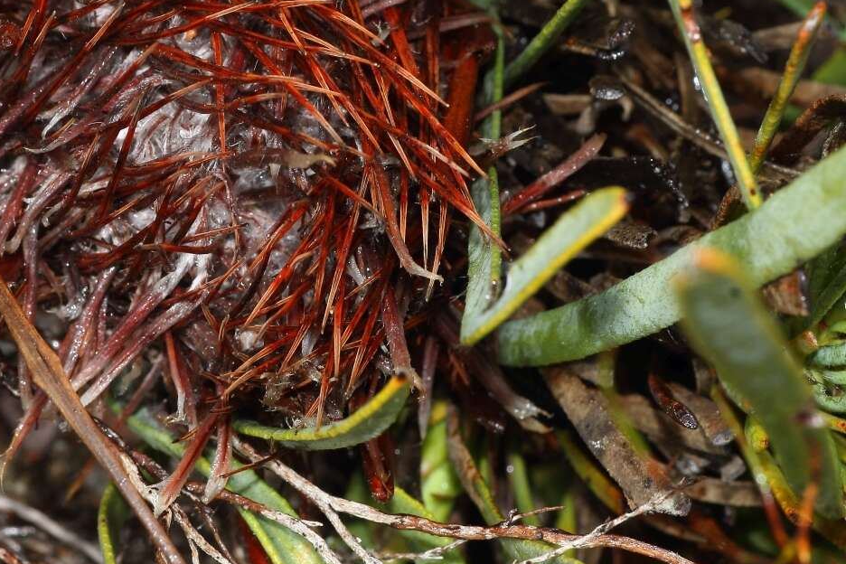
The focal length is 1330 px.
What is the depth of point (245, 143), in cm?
14.8
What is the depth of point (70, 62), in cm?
14.8
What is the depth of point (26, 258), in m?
0.15
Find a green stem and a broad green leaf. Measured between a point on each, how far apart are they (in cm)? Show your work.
Green stem: pixel (787, 83), depth ~ 12.8 cm
Broad green leaf: pixel (547, 259), depth ~ 10.9 cm
Gap across the image ~ 3.1 cm
Depth gap = 12.8 - 10.9 = 1.9 cm
Total distance = sqrt(gap across the image**2 + depth gap**2) = sqrt(3.1**2 + 1.9**2) = 3.6 cm
